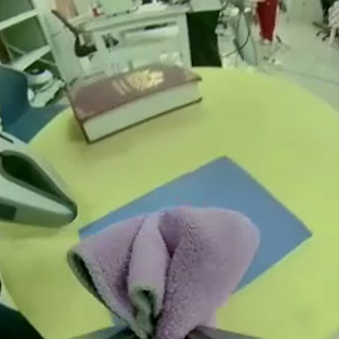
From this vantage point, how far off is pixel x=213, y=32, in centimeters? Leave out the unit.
149.6

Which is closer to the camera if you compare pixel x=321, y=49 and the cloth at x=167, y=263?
cloth at x=167, y=263

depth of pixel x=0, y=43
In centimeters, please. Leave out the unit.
226.1

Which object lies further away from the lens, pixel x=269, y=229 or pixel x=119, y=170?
pixel x=119, y=170

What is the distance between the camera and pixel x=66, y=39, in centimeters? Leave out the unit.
271.7

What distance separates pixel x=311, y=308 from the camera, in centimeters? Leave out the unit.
15.9

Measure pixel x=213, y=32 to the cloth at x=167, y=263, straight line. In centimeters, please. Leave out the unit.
175.5

